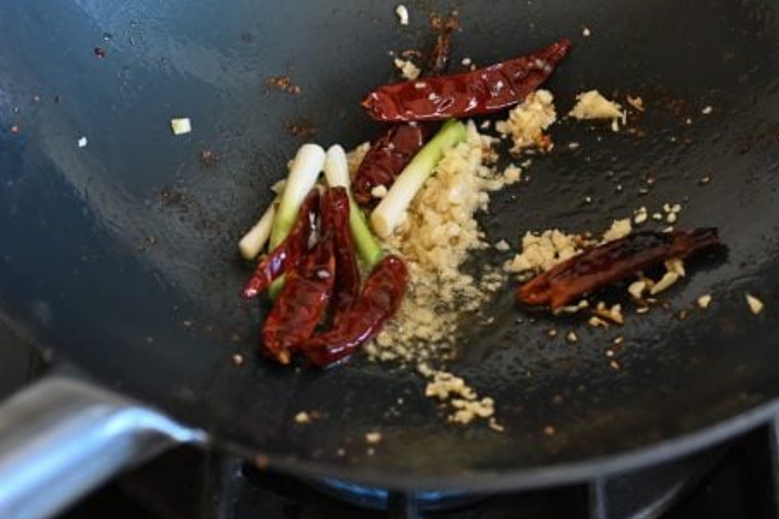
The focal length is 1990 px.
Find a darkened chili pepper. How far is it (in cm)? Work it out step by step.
Pixel: (465, 90)
Edge pixels: (367, 114), (570, 48)
Size in the image = √((570 − 367)² + (114 − 48)²) = 213 px
Actual size ≈ 6.7 cm
Depth = focal length × actual size / size in the image = 1990 × 6.7 / 213 = 62.6 cm
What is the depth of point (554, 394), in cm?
53.9
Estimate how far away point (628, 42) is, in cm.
62.9
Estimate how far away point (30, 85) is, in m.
0.563
